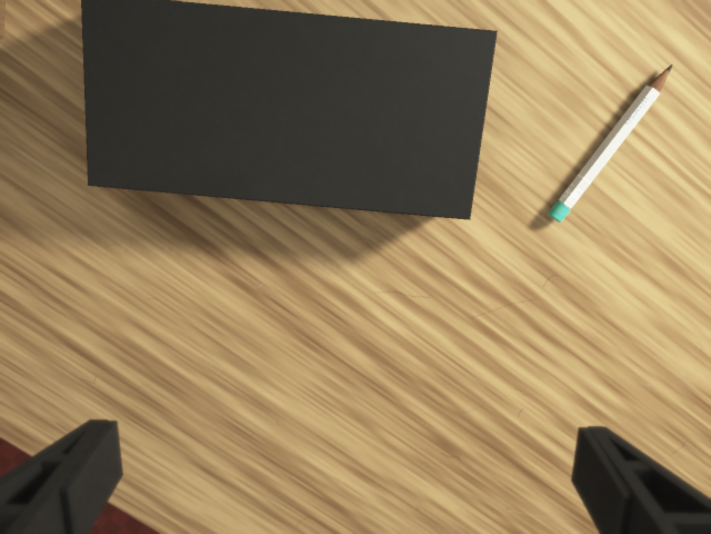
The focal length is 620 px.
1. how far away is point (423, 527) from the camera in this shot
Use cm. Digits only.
39.3
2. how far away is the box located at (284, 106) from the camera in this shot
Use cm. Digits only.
28.2
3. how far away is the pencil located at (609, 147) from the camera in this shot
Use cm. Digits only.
31.5
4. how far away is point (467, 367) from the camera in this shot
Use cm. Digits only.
36.0
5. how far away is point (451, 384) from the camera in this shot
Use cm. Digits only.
36.4
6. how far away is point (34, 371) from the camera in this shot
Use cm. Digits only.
36.5
